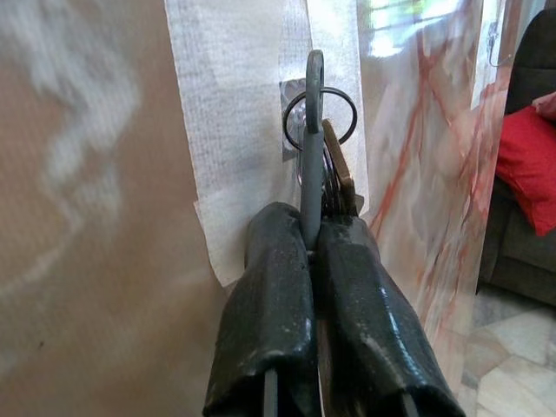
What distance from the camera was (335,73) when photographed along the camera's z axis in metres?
0.122

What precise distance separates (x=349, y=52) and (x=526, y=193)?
1.125 metres

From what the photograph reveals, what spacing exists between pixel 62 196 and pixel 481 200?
45.2 cm

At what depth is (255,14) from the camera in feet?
0.297

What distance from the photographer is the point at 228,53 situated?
87 millimetres

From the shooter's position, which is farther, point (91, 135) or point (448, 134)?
point (448, 134)

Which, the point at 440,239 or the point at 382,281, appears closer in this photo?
the point at 382,281

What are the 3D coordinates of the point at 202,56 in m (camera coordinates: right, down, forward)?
(-0.018, -0.035, 0.081)

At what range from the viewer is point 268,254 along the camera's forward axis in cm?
8.5

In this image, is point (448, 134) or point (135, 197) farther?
point (448, 134)

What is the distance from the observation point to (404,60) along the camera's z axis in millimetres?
163

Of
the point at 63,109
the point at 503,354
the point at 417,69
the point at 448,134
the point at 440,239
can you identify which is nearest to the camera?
the point at 63,109

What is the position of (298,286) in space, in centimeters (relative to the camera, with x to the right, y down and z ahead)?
(0.4, 1.6, 7.0)

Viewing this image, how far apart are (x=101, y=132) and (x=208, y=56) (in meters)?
0.031

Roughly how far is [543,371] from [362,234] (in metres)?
1.324

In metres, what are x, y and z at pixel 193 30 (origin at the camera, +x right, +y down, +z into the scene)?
(-0.019, -0.039, 0.078)

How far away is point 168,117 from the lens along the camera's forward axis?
78 mm

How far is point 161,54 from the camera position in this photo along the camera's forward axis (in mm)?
74

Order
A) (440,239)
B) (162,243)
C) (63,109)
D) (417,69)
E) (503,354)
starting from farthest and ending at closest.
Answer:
(503,354)
(440,239)
(417,69)
(162,243)
(63,109)

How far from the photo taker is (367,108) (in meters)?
0.144

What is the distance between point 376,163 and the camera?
162 millimetres

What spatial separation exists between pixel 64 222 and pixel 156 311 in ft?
0.103

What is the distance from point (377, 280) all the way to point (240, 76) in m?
0.060
